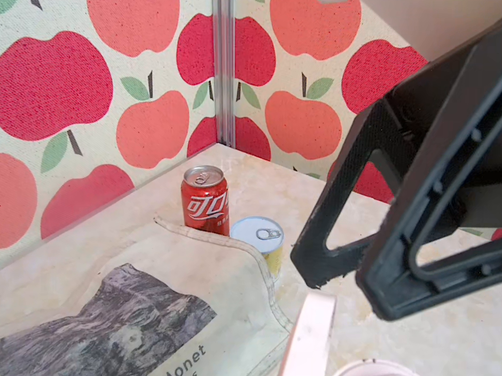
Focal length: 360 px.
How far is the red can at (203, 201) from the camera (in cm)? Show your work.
True size ≈ 6.0 cm
Opposite edges: (183, 202), (227, 200)
Apparent size = √((227 − 183)² + (202 − 200)²) = 44 px
Depth = focal length × true size / apparent size = 360 × 6.0 / 44 = 49.1 cm
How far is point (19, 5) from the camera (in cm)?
46.8
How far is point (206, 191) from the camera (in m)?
0.473
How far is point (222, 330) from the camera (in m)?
0.362
